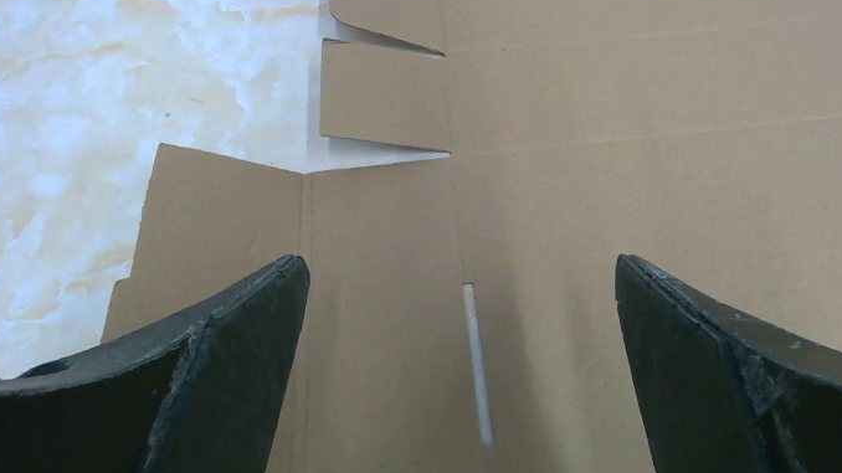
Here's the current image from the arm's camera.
What distance is the cardboard at pixel column 692, row 99 from the camera at? Roughly is fine.
=> 0.25 meters
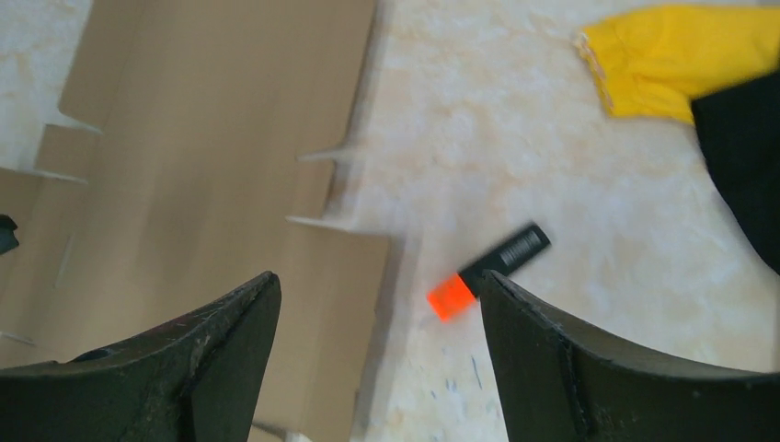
What distance is the orange-and-black marker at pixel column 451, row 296 from the camera at? Roughly is fine.
=> 0.31 meters
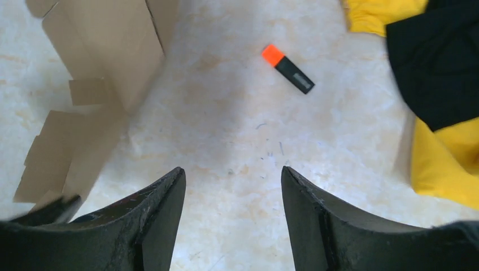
What distance is the orange-and-black marker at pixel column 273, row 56 from the camera at? Roughly is fine.
=> 0.42 meters
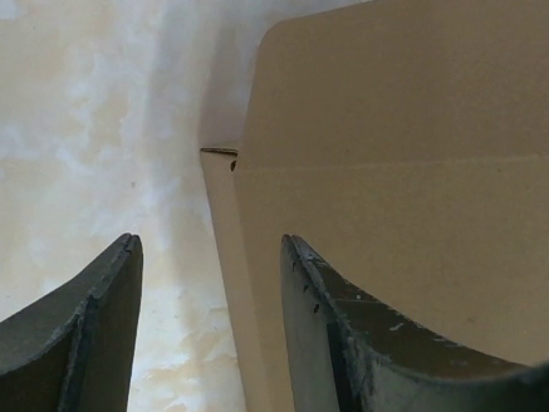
What distance is the cardboard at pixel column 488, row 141 from the camera at? Roughly is fine.
=> 0.15 meters
